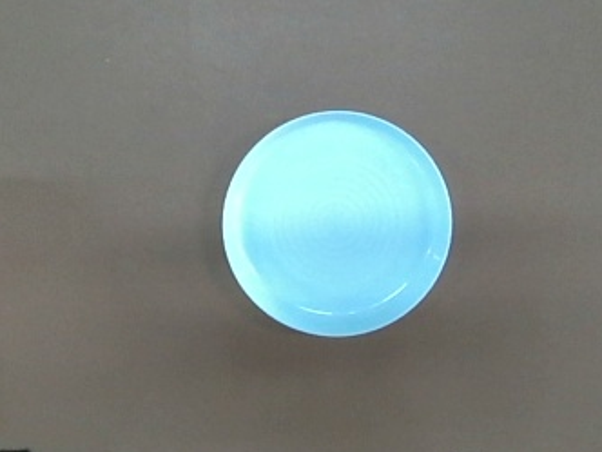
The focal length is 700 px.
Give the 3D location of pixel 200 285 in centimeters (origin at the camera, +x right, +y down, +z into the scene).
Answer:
(-8.5, 5.1, 59.5)

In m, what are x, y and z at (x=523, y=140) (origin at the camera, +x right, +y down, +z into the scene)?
(0.181, -0.070, 0.573)

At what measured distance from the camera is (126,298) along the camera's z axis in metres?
0.60

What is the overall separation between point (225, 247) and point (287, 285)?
62 millimetres

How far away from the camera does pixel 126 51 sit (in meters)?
0.56

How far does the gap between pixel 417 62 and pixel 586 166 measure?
6.44 inches

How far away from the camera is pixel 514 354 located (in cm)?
60.6

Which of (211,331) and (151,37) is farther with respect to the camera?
(211,331)

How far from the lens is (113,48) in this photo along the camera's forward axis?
559 mm

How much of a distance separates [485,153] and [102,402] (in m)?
0.39

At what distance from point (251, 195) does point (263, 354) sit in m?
0.14

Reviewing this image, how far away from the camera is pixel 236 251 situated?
0.58 meters

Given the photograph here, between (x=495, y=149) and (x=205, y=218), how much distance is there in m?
0.24

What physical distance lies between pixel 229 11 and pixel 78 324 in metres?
0.29

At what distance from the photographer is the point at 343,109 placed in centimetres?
56.9

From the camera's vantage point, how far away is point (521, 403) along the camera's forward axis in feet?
2.01

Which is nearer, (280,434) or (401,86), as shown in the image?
(401,86)

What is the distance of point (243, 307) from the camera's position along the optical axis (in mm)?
598

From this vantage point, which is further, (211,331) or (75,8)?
(211,331)

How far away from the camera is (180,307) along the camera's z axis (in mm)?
598

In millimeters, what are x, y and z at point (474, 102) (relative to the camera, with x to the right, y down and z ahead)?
(140, -100, 568)
